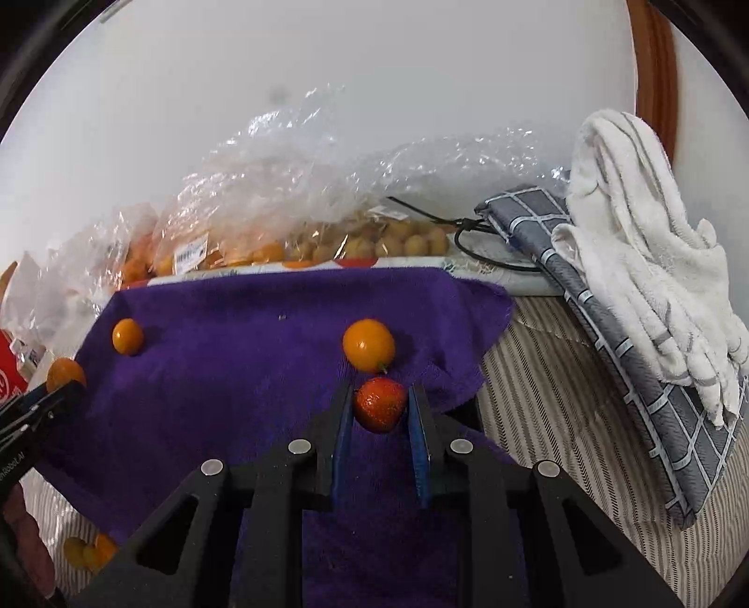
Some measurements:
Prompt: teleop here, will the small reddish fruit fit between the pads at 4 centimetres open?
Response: yes

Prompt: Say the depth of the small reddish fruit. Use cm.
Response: 10.4

